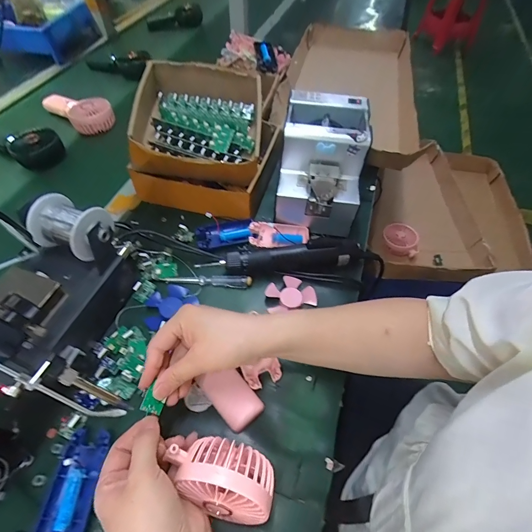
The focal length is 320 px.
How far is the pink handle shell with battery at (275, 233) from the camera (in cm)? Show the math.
Edges: (251, 233), (309, 237)
True span across the view ≈ 9.2 cm
Span in pixels = sqrt((309 - 251)^2 + (237 - 233)^2) = 58 px
Depth = focal length * true span / span in pixels = 320 * 9.2 / 58 = 50.8 cm
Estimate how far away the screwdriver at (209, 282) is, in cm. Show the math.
Edges: (154, 279), (252, 279)
True span across the view ≈ 14.2 cm
Span in pixels = 252 - 154 = 98 px
Depth = focal length * true span / span in pixels = 320 * 14.2 / 98 = 46.4 cm
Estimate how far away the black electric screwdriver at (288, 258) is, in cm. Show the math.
Edges: (224, 267), (361, 248)
True span across the view ≈ 20.7 cm
Span in pixels = sqrt((361 - 224)^2 + (267 - 248)^2) = 138 px
Depth = focal length * true span / span in pixels = 320 * 20.7 / 138 = 48.0 cm
